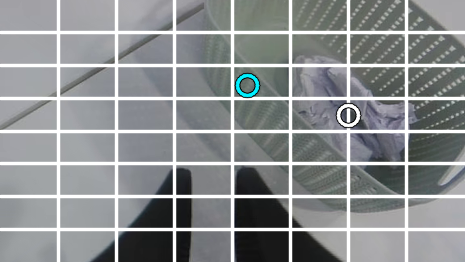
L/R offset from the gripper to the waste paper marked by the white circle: 0.118 m to the right
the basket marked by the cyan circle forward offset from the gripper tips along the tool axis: 0.159 m
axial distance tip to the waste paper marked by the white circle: 0.214 m
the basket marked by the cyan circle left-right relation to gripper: right
